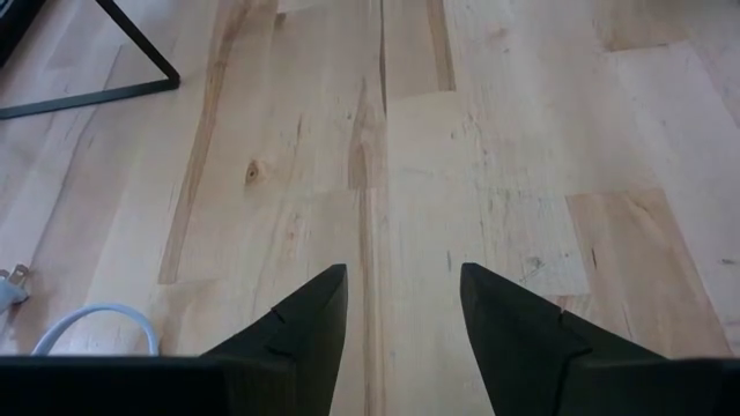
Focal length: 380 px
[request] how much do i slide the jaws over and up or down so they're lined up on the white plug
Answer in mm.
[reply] 214 left, 61 down
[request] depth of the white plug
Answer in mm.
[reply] 211
